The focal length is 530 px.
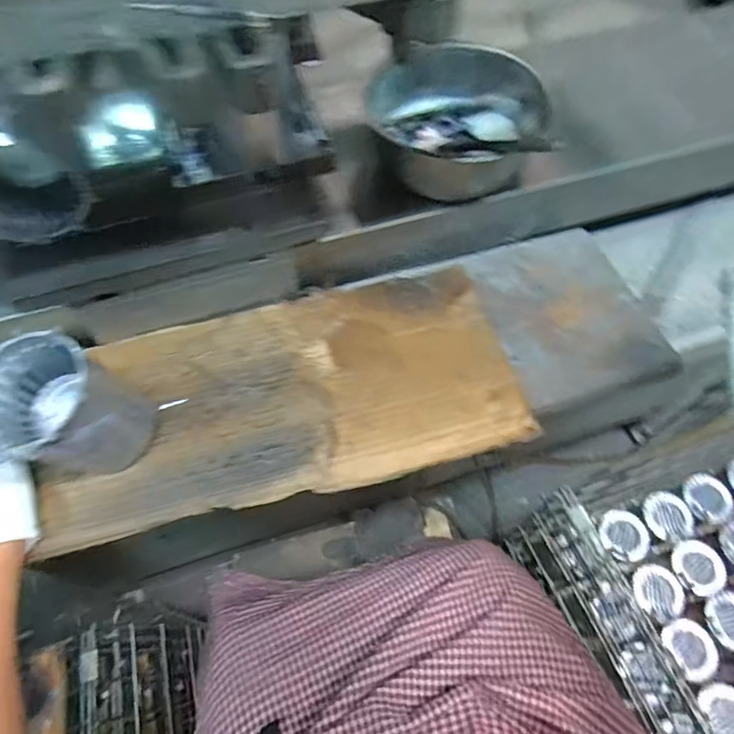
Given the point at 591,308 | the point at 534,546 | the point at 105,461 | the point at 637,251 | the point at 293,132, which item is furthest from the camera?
the point at 534,546

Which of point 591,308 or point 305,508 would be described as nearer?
point 591,308

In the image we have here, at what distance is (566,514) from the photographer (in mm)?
780

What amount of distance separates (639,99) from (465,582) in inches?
24.48

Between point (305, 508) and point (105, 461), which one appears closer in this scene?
point (105, 461)

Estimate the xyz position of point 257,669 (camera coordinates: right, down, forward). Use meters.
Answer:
(-0.110, 0.302, 0.532)

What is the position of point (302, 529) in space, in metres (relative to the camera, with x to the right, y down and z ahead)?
(-0.134, 0.335, 1.096)

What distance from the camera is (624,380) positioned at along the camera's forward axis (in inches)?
20.67

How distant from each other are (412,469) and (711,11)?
988 millimetres

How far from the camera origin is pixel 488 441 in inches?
18.75

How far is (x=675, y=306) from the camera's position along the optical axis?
64.9 cm

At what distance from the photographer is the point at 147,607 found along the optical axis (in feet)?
3.57

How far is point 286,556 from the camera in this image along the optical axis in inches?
42.98

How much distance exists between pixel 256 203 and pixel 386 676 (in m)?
0.49

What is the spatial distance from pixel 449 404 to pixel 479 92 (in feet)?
1.10

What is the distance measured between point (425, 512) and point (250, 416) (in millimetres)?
740

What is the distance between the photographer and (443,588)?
573 mm

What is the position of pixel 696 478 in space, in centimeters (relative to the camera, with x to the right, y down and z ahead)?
(62.3, 21.0, 100.6)

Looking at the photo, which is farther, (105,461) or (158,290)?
(158,290)

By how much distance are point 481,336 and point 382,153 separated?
21.6cm

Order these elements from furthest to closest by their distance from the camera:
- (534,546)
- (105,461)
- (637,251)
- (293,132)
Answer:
1. (534,546)
2. (637,251)
3. (293,132)
4. (105,461)

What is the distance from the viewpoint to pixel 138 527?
1.476ft

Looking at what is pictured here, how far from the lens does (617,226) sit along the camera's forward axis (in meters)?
0.72
